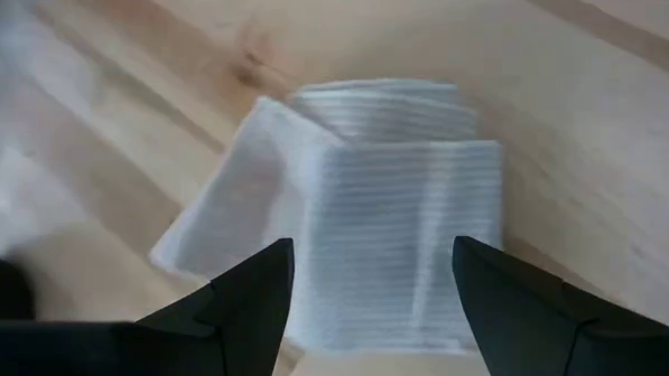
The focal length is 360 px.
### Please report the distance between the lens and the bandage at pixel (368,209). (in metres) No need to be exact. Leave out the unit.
0.12

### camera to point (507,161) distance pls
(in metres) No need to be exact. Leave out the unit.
0.15

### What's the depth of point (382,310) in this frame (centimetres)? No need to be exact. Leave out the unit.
12

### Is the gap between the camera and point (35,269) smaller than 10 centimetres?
No

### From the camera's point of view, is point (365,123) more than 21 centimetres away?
No

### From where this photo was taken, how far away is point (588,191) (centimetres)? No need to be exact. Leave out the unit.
13

